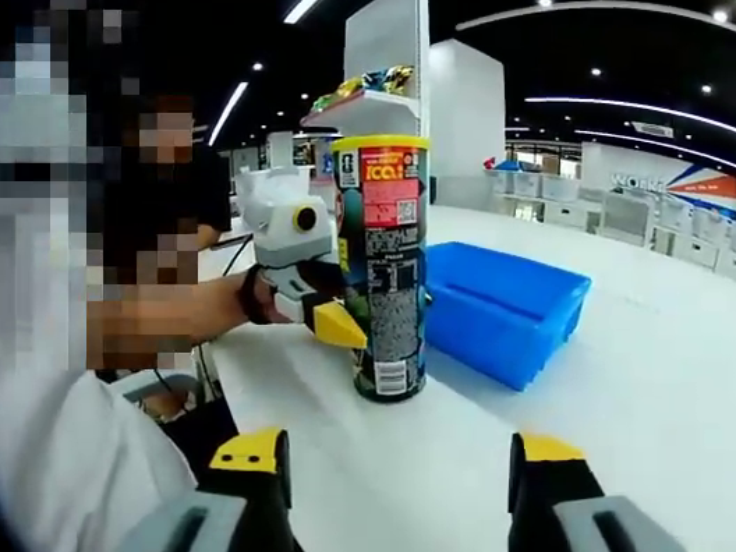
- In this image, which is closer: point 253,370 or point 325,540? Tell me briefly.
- Point 325,540, it seems.
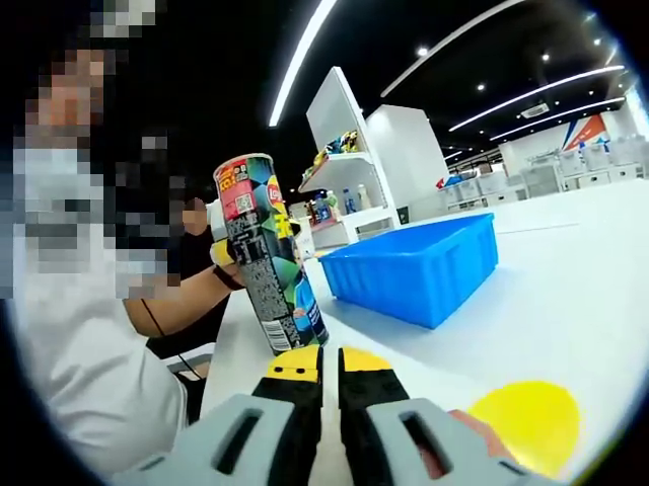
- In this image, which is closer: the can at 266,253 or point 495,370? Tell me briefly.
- Point 495,370, it seems.
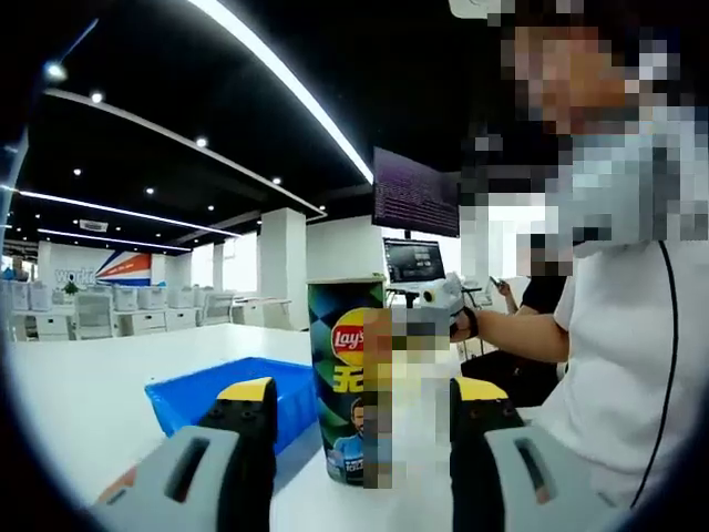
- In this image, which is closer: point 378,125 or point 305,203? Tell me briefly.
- Point 378,125, it seems.
